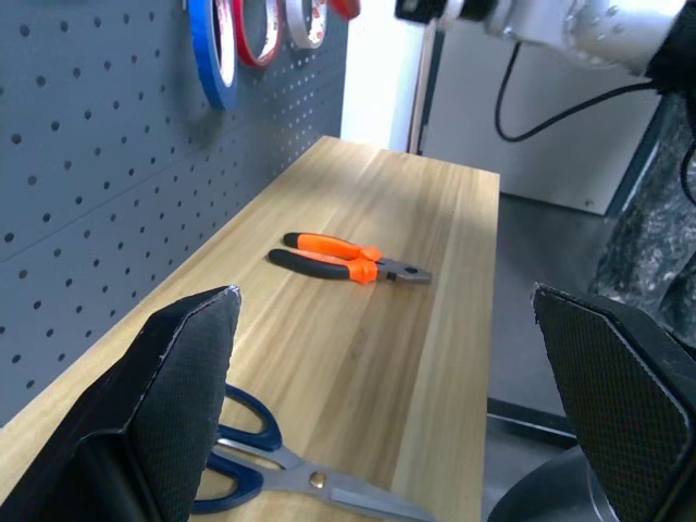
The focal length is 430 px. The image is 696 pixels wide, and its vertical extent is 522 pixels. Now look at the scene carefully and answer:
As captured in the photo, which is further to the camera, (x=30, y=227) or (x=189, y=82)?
(x=189, y=82)

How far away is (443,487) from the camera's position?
0.269 metres

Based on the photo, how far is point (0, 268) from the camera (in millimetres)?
230

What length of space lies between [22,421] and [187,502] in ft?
0.901

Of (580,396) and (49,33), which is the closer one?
(580,396)

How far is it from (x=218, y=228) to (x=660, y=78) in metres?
0.400

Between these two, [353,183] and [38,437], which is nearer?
[38,437]

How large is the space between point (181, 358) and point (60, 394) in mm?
285

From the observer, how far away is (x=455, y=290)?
427 mm

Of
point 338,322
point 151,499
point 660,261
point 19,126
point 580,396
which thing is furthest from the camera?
point 660,261

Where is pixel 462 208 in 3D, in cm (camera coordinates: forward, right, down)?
(56.8, 15.2, -7.1)

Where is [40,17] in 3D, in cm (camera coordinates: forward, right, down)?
(21.5, -15.6, -12.4)

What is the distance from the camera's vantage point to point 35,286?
25.4 centimetres

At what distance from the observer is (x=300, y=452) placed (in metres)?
0.282

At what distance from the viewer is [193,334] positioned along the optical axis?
0.077 m

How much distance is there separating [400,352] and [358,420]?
2.90 inches

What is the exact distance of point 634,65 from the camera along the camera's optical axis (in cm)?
28.5

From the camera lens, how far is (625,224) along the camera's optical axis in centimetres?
115.6

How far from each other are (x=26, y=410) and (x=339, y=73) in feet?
2.112

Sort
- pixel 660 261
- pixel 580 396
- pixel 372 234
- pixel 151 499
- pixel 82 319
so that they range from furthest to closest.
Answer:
pixel 660 261
pixel 372 234
pixel 82 319
pixel 580 396
pixel 151 499

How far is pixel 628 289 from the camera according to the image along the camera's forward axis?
3.829 ft

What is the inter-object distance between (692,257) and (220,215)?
1.208m

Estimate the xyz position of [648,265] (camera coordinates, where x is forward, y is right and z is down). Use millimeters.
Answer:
(1115, 791, 10)
